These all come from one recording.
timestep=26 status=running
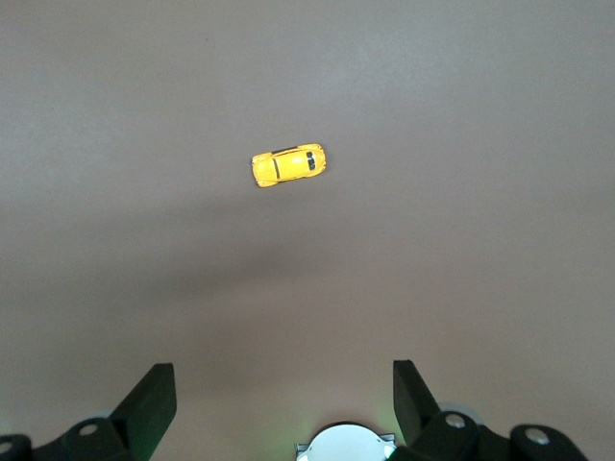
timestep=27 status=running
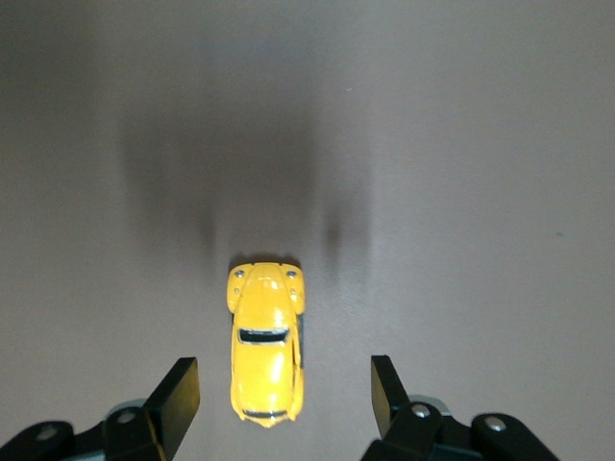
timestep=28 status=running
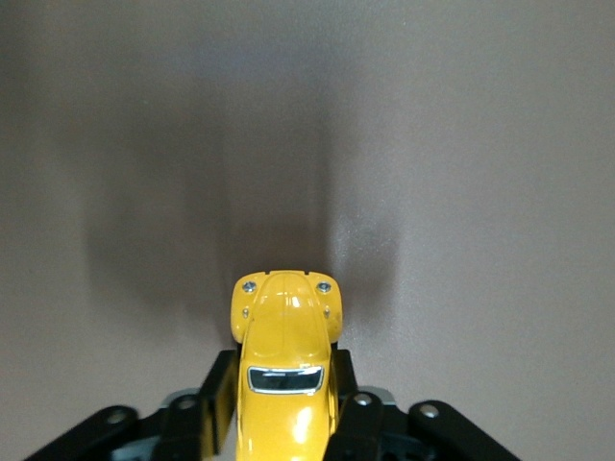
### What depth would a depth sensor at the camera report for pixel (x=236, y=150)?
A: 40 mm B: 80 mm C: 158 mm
C: 158 mm

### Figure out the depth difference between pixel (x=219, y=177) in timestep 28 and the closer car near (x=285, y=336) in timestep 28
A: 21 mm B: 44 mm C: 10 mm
A: 21 mm

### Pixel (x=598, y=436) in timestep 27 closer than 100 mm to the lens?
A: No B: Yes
A: No

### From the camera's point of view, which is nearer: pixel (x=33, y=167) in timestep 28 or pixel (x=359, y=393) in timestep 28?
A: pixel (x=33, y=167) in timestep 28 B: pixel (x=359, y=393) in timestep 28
B: pixel (x=359, y=393) in timestep 28

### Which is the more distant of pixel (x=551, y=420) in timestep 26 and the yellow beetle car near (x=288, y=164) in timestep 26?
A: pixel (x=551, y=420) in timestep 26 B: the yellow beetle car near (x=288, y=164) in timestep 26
A: pixel (x=551, y=420) in timestep 26

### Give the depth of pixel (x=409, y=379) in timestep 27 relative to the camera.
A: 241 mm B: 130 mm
A: 241 mm

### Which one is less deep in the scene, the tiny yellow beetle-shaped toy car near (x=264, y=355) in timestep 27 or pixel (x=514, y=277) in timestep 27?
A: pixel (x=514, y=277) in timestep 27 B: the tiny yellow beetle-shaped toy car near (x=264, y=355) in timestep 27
B: the tiny yellow beetle-shaped toy car near (x=264, y=355) in timestep 27

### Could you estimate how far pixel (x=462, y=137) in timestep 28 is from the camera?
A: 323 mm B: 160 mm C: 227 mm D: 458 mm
B: 160 mm

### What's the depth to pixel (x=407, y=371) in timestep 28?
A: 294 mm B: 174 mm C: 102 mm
B: 174 mm

